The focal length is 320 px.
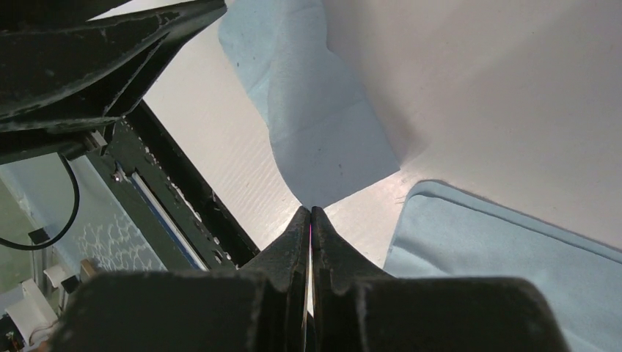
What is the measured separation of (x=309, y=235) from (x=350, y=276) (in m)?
0.038

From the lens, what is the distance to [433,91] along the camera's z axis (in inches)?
5.71

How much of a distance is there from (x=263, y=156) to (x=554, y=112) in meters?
0.164

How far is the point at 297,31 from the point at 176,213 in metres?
0.227

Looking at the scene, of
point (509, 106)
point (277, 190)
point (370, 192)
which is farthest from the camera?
point (277, 190)

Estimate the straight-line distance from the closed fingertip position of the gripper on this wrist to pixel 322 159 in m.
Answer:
0.048

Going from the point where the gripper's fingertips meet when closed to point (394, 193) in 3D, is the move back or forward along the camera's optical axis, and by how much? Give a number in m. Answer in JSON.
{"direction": "forward", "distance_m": 0.025}

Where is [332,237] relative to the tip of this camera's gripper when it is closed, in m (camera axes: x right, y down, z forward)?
(0.008, 0.003, -0.047)

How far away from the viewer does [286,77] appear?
18.1 cm

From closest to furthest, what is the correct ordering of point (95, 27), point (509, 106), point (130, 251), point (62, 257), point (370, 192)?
point (95, 27), point (509, 106), point (370, 192), point (130, 251), point (62, 257)

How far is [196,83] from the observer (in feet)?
0.767

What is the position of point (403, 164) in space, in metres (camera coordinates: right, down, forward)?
(0.047, -0.006, 0.165)

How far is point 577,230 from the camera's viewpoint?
5.19 inches

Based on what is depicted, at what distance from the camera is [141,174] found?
32.9 cm

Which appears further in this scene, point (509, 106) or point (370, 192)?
point (370, 192)

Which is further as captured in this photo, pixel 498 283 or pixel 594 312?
pixel 594 312

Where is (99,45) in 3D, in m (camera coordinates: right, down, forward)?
(-0.073, -0.045, 0.106)

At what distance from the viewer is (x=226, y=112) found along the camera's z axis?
227mm

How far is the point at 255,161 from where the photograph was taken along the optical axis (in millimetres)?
228

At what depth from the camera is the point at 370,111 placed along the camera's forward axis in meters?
0.165

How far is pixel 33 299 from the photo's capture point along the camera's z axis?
0.800 meters

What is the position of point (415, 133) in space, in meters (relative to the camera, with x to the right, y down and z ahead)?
(0.051, -0.021, 0.156)

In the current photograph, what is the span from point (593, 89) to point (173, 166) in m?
0.299

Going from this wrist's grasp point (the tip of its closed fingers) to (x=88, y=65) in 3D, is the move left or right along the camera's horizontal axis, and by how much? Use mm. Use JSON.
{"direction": "left", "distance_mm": 71}

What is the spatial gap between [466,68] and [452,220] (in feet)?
0.241

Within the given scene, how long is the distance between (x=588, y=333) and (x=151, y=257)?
402mm

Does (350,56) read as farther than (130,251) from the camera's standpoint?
No
